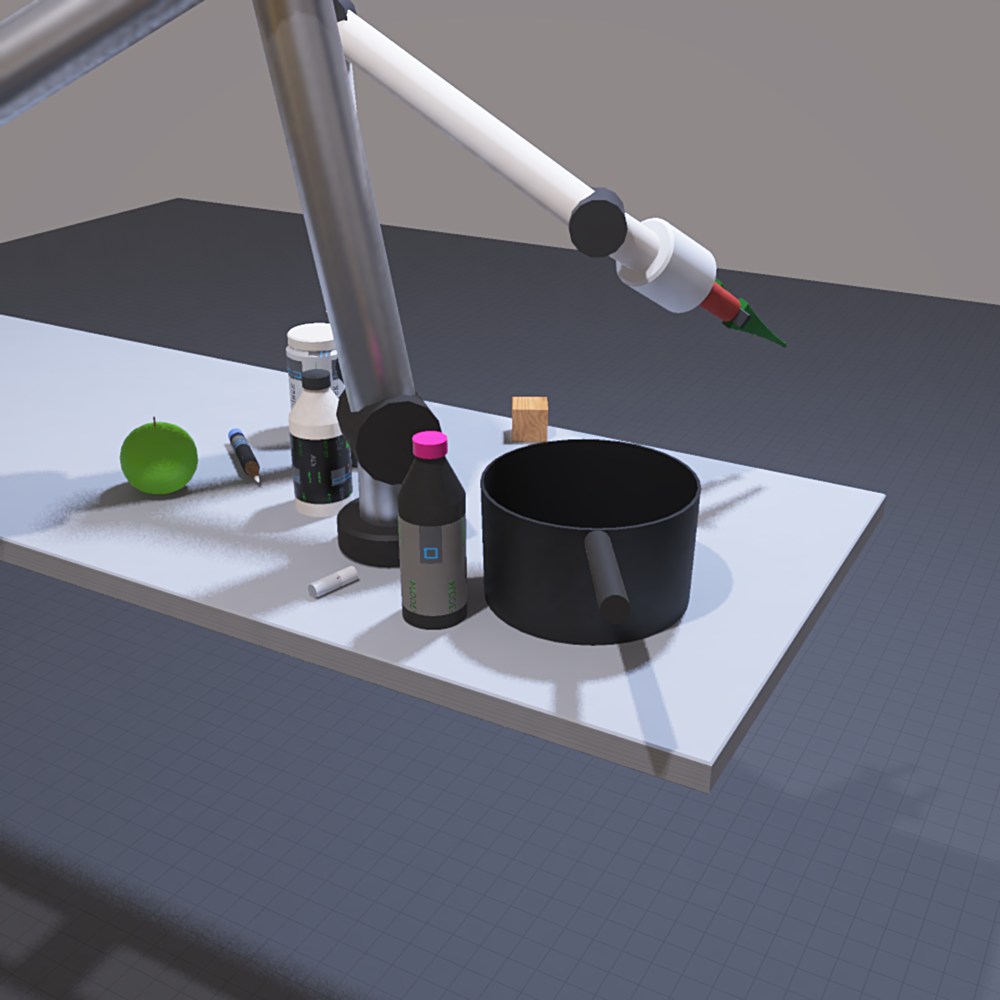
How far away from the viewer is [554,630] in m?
1.076

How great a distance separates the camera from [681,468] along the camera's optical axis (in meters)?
1.151

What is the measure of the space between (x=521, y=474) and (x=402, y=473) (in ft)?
0.380

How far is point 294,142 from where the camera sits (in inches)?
41.11

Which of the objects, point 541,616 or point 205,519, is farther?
point 205,519

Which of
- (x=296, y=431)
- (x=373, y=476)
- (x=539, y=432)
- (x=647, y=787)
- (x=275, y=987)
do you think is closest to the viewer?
(x=373, y=476)

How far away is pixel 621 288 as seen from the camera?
17.627 ft

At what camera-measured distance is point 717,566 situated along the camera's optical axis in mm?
1208

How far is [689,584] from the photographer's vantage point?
1.121 m

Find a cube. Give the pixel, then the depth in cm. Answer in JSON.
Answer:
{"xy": [529, 419], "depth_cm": 148.5}

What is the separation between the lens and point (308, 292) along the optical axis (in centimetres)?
531.6

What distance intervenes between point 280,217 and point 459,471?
18.298 ft

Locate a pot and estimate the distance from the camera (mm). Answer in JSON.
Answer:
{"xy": [554, 558], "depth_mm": 1044}

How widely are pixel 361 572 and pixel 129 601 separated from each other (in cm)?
22.9

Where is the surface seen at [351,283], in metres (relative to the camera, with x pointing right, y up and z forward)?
(-0.133, 0.193, 1.097)

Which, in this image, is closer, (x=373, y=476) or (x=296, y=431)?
(x=373, y=476)

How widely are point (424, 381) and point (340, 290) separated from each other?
319.6 cm

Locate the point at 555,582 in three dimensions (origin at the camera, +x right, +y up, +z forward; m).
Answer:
(0.048, -0.071, 1.054)

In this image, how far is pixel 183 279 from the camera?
5.510 meters
